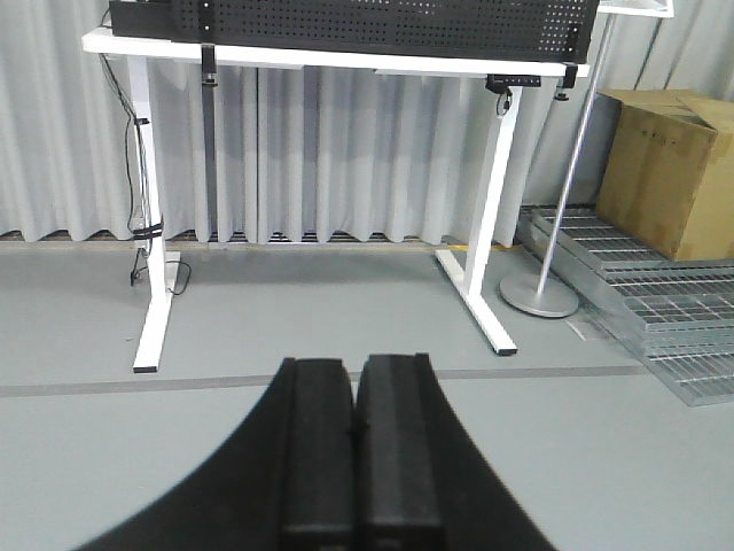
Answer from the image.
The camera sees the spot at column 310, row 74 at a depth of 197 cm.
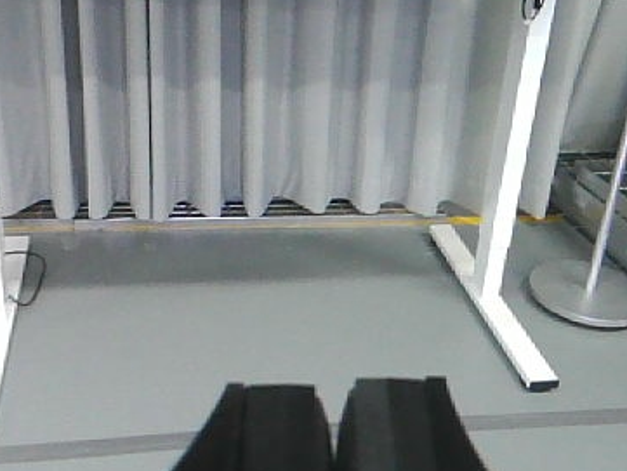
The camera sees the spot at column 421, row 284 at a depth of 199 cm.
